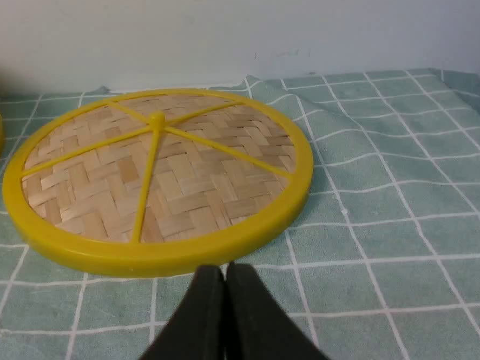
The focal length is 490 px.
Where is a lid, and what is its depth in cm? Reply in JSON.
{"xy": [157, 176], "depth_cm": 36.9}
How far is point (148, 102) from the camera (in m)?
0.473
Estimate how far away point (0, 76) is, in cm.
54.7
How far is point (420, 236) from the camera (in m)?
0.341
